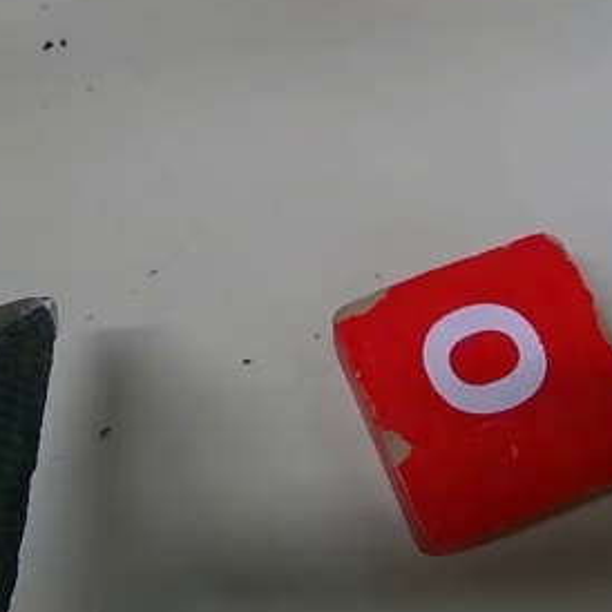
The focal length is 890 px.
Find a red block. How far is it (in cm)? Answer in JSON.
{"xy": [505, 412], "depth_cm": 10.0}
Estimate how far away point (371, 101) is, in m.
0.133
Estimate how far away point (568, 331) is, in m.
0.104
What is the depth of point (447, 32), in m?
0.139
